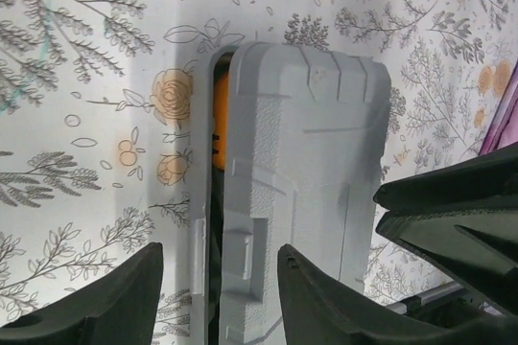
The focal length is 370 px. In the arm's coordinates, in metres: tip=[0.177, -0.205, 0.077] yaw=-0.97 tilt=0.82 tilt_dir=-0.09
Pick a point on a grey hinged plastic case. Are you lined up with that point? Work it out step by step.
Grey hinged plastic case: at (309, 108)
Going straight down, the gripper lands at: (148, 210)
Error right in the picture ≈ 0.058 m
Error up in the picture ≈ 0.055 m
Picture right, in the arm's axes = (cos(yaw), sin(yaw)) = (cos(-0.97), sin(-0.97)) = (0.565, -0.825)
Picture up, in the arm's axes = (-sin(yaw), cos(yaw)) = (0.825, 0.565)
Move = error right * picture right + error up * picture up = 0.058 * (0.565, -0.825) + 0.055 * (0.825, 0.565) = (0.078, -0.017) m
Target = tip + move = (0.177, -0.205) + (0.078, -0.017) = (0.255, -0.222) m
Length of the move = sqrt(0.078^2 + (-0.017)^2) = 0.080 m
Lined up (within 0.02 m)? 0.080 >= 0.02, so no
